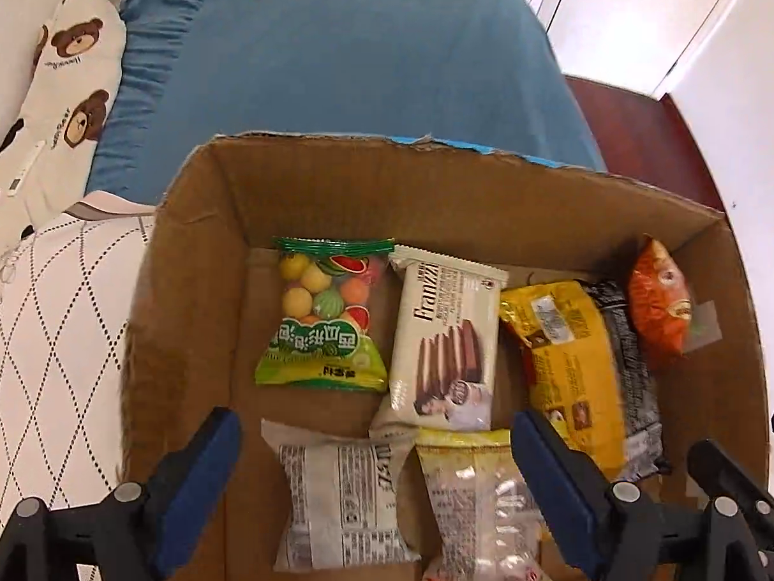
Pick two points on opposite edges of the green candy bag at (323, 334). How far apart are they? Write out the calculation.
True size ≈ 8.5 cm
Edge pixels: (321, 387), (327, 240)
Size in the image = √((327 − 321)² + (387 − 240)²) = 147 px
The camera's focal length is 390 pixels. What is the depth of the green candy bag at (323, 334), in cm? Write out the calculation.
Depth = focal length × true size ÷ size in the image = 390 × 8.5 ÷ 147 = 22.6 cm
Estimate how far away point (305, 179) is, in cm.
18.2
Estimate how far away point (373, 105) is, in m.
0.746
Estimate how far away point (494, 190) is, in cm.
18.8
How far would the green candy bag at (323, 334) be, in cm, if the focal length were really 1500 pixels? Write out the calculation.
Depth = focal length × true size ÷ size in the image = 1500 × 8.5 ÷ 147 = 86.7 cm
